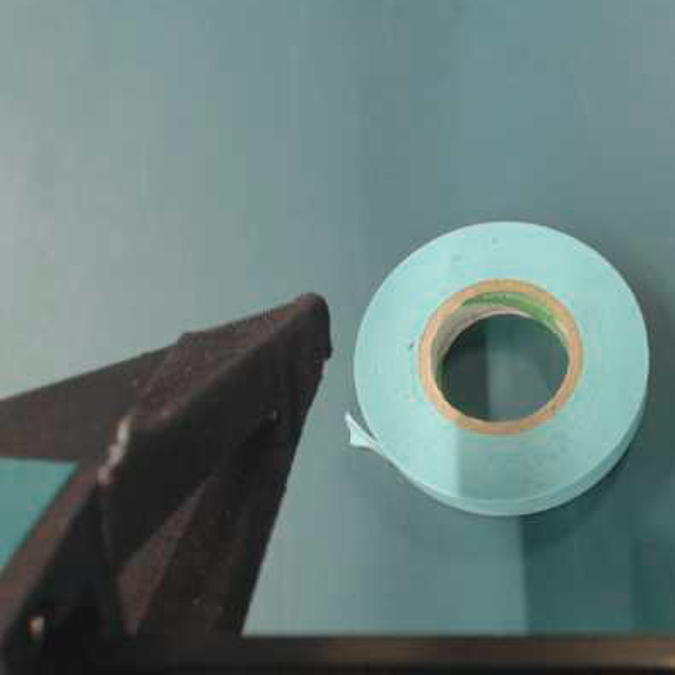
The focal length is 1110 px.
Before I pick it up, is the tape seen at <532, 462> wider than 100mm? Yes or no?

No.

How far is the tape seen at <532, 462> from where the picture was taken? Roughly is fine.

19cm.

